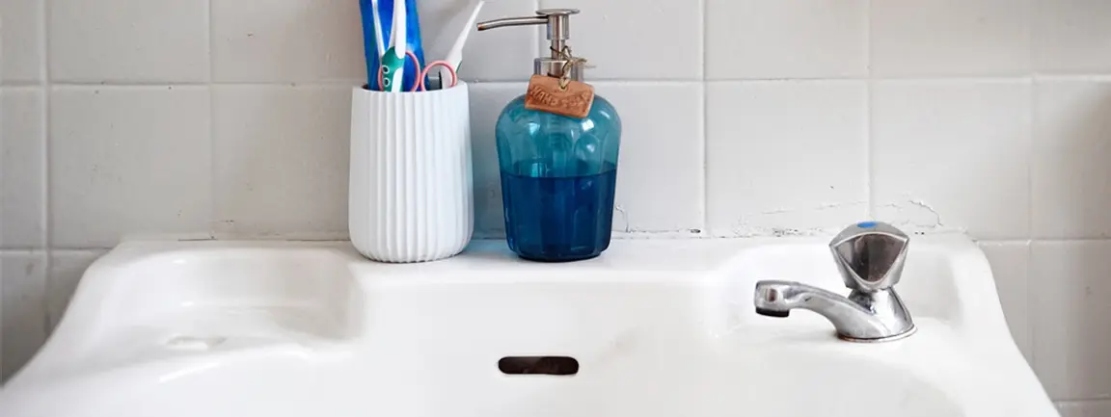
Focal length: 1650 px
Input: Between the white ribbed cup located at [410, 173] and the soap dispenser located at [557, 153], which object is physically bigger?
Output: soap dispenser
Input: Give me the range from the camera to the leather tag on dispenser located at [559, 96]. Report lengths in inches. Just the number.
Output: 44.3
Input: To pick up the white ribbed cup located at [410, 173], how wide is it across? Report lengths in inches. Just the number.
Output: 3.2
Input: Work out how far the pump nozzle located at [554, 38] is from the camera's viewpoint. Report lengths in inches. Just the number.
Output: 44.9
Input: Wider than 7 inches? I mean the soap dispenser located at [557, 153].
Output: No.
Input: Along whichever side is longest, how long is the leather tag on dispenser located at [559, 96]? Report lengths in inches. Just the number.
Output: 1.8
